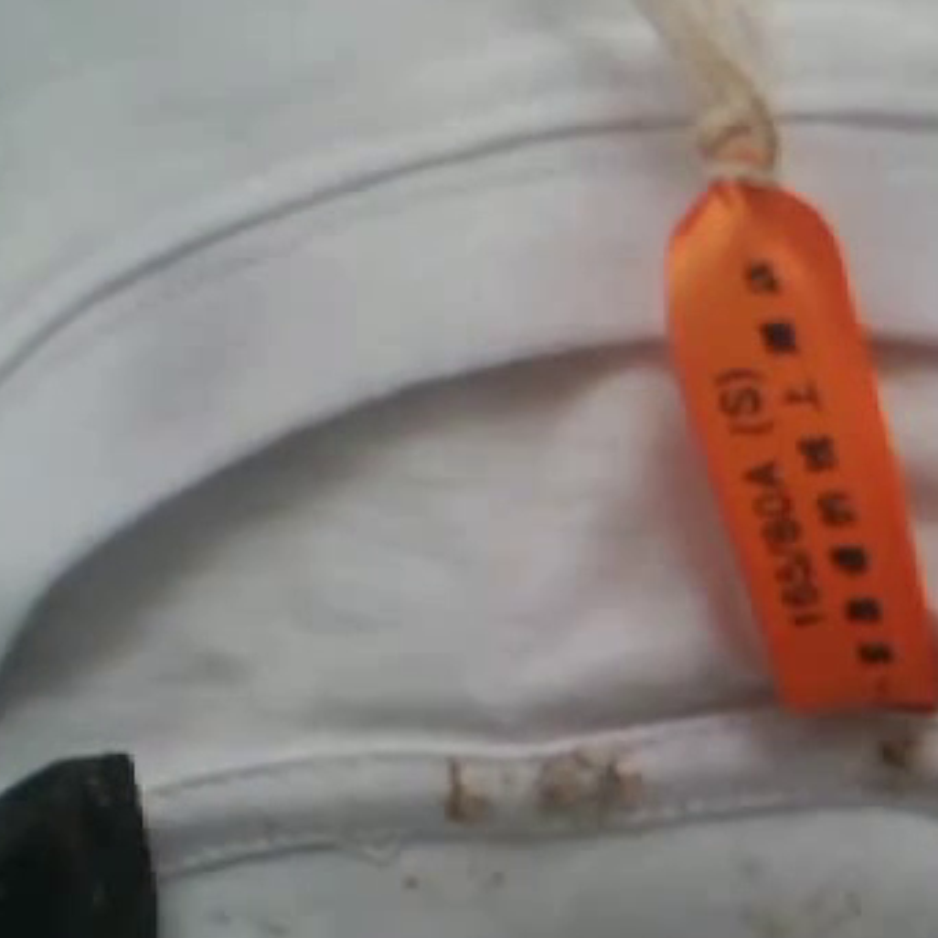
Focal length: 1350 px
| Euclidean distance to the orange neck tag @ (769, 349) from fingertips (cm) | 4.4 |
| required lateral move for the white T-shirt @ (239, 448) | left |
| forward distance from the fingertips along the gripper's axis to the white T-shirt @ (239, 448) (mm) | 13 |
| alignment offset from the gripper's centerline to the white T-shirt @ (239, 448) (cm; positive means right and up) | -3.9, 3.2 |
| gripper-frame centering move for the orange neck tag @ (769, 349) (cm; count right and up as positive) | 0.7, 4.3 |
